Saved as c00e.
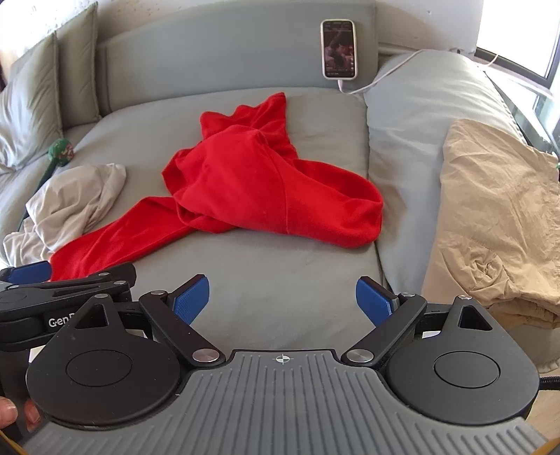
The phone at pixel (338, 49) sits 51.8 cm from the camera.
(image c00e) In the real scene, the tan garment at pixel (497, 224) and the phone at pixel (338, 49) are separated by 52.7 cm, point to point.
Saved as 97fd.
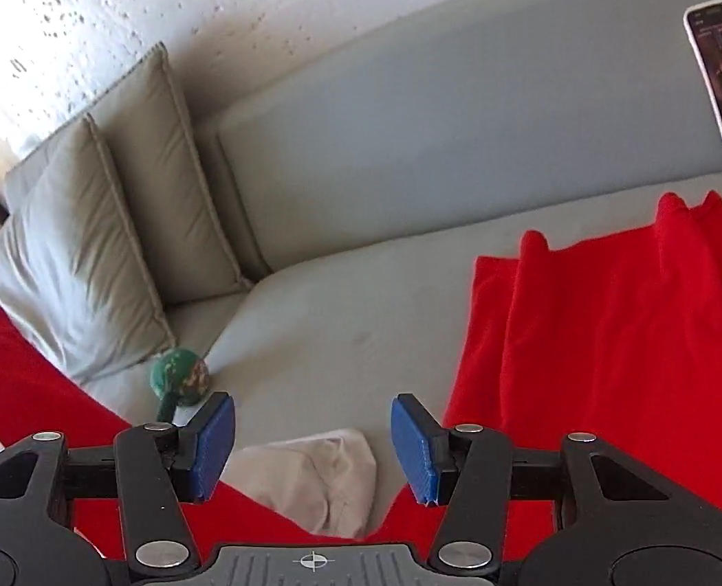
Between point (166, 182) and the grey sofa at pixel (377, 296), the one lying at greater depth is point (166, 182).
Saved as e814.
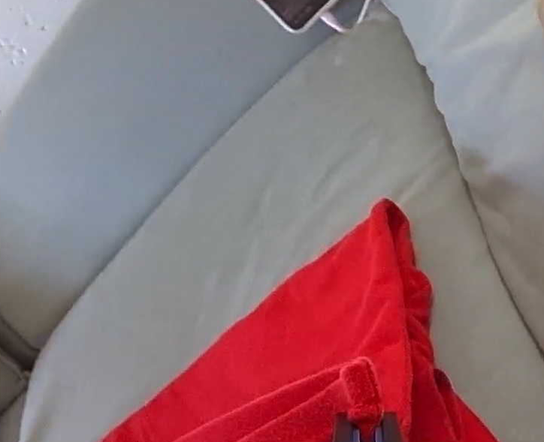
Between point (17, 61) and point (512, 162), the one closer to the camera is point (512, 162).
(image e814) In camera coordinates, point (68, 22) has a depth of 68.8 cm.
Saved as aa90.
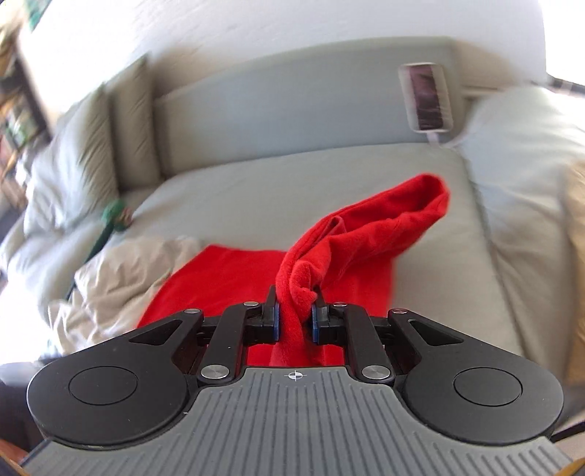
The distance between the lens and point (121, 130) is 71.8 cm.
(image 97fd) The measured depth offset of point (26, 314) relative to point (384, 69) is 37.0 cm.
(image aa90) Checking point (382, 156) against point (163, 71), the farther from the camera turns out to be point (163, 71).
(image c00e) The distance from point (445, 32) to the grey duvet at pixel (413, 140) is 54.1 cm.
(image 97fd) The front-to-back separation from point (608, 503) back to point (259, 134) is 72.9 cm.
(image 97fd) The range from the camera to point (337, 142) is 72.9 cm.
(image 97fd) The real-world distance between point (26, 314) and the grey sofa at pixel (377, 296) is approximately 88.4 cm.
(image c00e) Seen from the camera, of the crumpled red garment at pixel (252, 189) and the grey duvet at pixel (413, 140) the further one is the grey duvet.
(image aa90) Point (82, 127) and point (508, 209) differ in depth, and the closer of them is point (508, 209).
